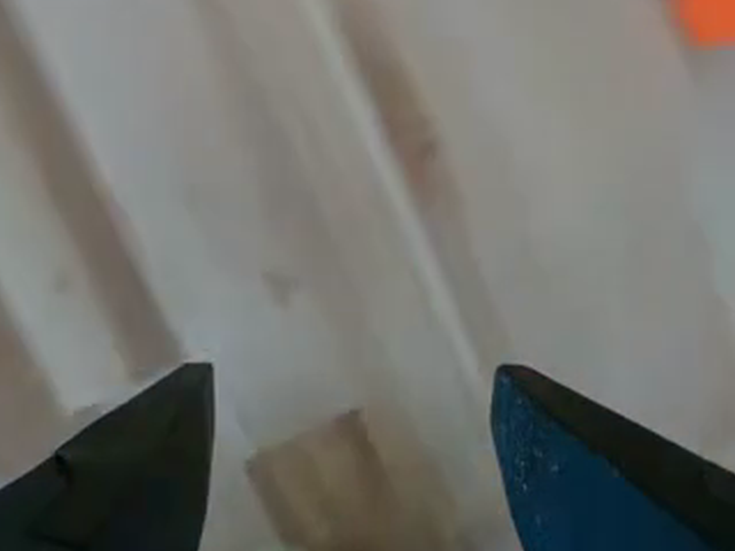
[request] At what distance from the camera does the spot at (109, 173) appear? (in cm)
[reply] Roughly 22.9 centimeters.
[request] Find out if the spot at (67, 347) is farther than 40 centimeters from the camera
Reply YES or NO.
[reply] NO
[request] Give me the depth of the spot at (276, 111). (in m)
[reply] 0.236 meters, roughly.
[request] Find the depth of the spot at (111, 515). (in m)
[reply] 0.061 meters or so.
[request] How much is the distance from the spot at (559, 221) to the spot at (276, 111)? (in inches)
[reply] Best guess: 4.1 inches.
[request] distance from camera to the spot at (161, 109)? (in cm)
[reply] Maybe 23.0 centimeters.
